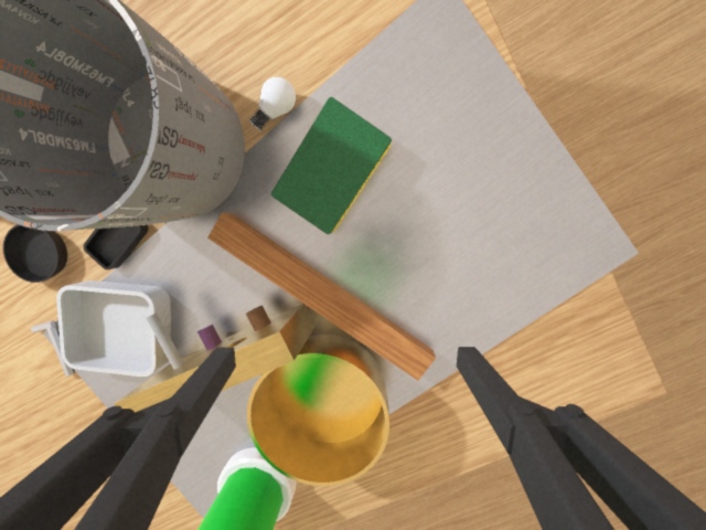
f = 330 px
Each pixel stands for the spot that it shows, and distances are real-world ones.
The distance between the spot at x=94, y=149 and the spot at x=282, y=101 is 205 mm.
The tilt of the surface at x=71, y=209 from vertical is 1°.
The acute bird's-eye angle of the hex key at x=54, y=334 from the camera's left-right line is 75°.
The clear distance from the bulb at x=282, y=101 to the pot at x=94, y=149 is 13 mm.
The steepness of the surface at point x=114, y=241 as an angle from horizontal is 0°.
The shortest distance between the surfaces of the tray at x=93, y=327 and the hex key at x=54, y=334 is 25 mm.
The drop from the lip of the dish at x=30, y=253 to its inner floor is 12 mm.
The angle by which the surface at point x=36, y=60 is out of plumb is 1°.
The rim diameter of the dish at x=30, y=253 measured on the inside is 64 mm.
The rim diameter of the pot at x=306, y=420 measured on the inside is 132 mm.
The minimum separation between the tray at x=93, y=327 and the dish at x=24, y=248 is 25 mm.
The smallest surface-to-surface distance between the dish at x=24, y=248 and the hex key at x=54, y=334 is 50 mm.
